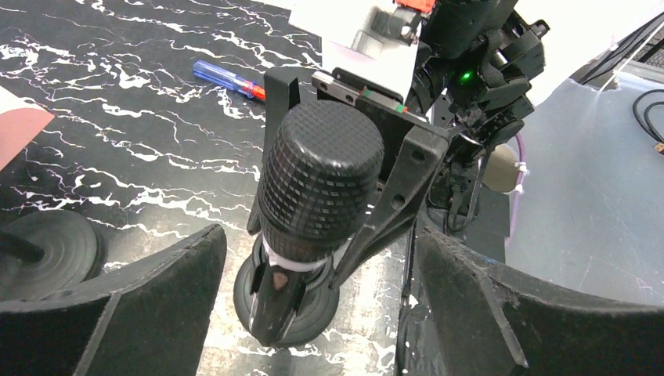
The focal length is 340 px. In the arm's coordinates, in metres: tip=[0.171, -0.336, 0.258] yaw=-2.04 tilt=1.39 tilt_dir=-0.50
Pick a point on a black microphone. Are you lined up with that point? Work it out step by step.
Black microphone: at (321, 168)
Going straight down, the gripper lands at: (320, 231)
Gap right in the image ≈ -0.006 m
Gap up in the image ≈ 0.004 m
Image right, in the arm's axes = (cos(yaw), sin(yaw)) = (cos(-2.04), sin(-2.04)) = (-0.452, -0.892)
Image up, in the arm's axes = (-sin(yaw), cos(yaw)) = (0.892, -0.452)
Move = gap right × image right + gap up × image up = -0.006 × (-0.452, -0.892) + 0.004 × (0.892, -0.452) = (0.006, 0.004) m
Target = tip + move = (0.171, -0.336) + (0.006, 0.004) = (0.177, -0.332) m
Distance to move = √(0.006² + 0.004²) = 0.007 m
Lined up (within 0.02 m)? 0.007 < 0.02, so yes
